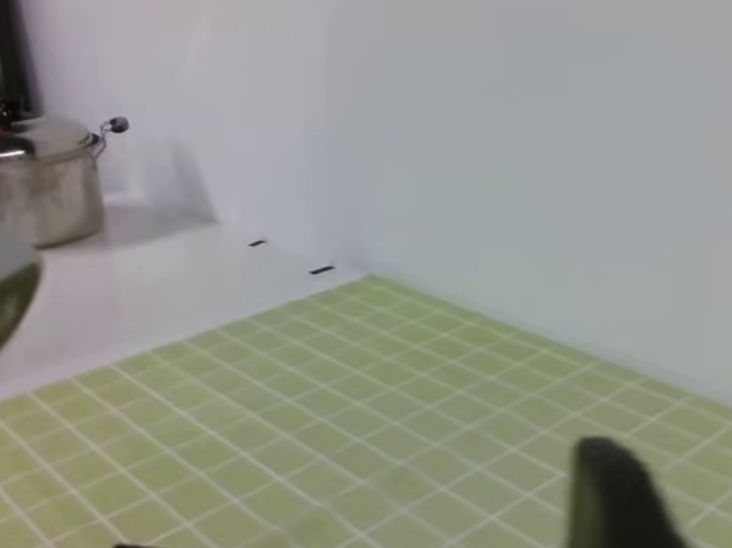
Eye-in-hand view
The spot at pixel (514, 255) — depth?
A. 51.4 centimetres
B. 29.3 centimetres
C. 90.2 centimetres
C
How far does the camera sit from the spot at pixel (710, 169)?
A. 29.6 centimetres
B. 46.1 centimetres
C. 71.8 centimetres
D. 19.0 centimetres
C
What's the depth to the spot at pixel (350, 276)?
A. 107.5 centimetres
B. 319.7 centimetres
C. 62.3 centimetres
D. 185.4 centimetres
A
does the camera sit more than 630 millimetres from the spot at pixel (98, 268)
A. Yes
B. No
A
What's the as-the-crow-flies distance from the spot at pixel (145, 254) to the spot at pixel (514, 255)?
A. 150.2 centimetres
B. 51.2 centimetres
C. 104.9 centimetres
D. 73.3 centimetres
B
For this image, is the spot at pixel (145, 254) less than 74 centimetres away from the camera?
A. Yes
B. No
B
